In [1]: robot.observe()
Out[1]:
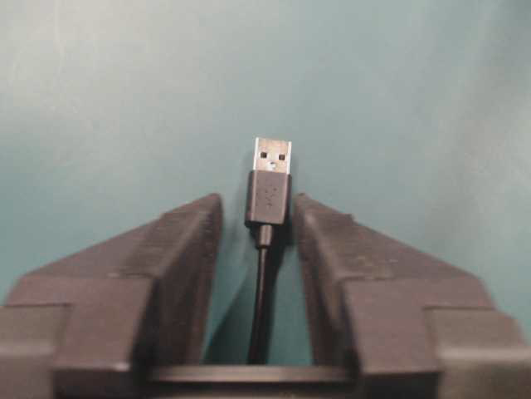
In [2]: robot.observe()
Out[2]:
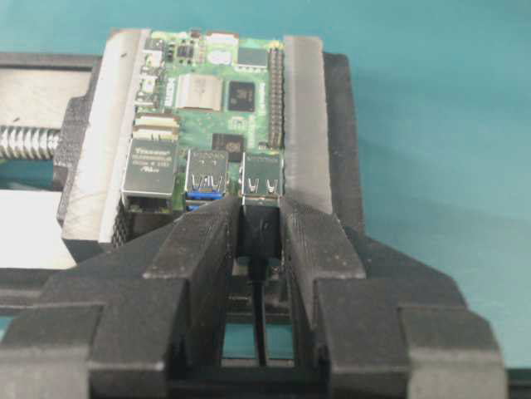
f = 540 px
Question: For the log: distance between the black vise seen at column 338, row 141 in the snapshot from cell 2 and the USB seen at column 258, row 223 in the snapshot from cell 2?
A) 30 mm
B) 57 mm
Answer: B

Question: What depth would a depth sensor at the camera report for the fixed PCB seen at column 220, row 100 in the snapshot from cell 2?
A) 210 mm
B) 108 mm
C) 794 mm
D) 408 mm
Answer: A

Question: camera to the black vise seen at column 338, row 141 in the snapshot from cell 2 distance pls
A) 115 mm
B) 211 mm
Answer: B

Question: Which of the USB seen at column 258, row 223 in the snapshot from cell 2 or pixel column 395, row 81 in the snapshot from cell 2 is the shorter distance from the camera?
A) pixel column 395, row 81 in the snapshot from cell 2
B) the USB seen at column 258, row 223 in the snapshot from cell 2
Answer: B

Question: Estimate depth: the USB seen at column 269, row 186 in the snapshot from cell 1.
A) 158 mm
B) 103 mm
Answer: A

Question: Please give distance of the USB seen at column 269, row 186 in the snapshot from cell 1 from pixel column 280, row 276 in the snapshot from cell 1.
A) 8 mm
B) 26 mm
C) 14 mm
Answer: B

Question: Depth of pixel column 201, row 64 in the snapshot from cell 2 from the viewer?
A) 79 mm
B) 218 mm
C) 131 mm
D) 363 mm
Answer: B

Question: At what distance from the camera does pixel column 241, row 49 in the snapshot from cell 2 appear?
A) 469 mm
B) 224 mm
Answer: B

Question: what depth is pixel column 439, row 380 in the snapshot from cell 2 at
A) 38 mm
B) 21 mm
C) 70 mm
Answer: C

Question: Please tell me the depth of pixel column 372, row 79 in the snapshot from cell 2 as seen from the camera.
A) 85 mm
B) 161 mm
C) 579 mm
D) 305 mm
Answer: D

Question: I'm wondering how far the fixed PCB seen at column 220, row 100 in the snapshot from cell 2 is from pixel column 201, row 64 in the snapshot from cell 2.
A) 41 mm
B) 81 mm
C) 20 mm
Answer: C

